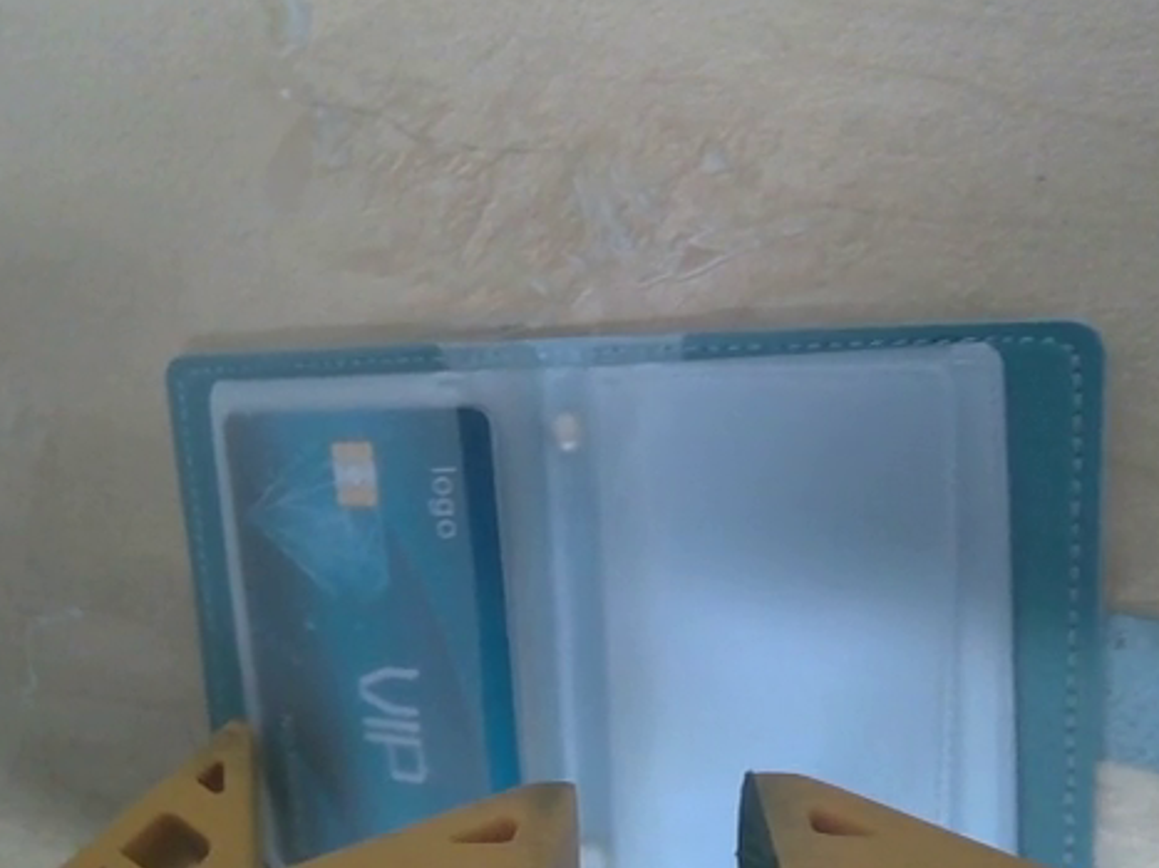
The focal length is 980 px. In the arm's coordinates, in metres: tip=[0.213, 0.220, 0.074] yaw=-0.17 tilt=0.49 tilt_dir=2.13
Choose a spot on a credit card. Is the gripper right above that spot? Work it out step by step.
Credit card: at (363, 524)
Spot straight below the gripper: (803, 645)
Gap right in the picture ~ -0.073 m
Gap up in the picture ~ 0.017 m
Picture right, in the arm's axes = (cos(yaw), sin(yaw)) = (cos(-0.17), sin(-0.17)) = (0.986, -0.169)
Picture up, in the arm's axes = (-sin(yaw), cos(yaw)) = (0.169, 0.986)
Move = gap right * picture right + gap up * picture up = -0.073 * (0.986, -0.169) + 0.017 * (0.169, 0.986) = (-0.069, 0.029) m
New position = tip + move = (0.213, 0.220) + (-0.069, 0.029) = (0.144, 0.249) m
Length of the move = sqrt((-0.069)**2 + 0.029**2) = 0.075 m
Lined up (within 0.02 m)? 0.075 >= 0.02, so no
